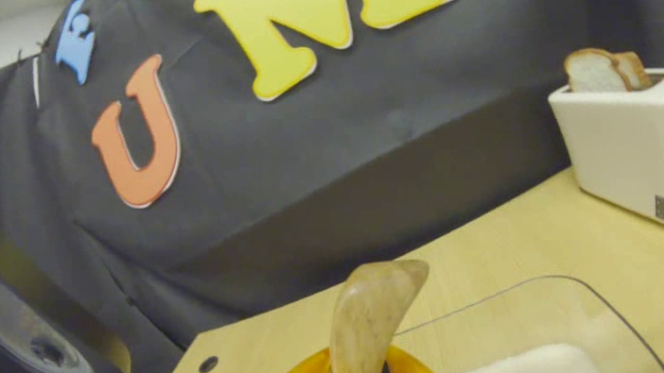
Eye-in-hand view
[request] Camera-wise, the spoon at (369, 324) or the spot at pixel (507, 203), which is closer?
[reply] the spoon at (369, 324)
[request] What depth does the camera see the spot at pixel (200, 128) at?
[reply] 532 mm
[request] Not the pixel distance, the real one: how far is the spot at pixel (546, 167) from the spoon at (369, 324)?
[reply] 479 mm
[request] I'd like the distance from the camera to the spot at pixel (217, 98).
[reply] 505 mm
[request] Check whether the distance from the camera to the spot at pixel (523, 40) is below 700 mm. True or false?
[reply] true
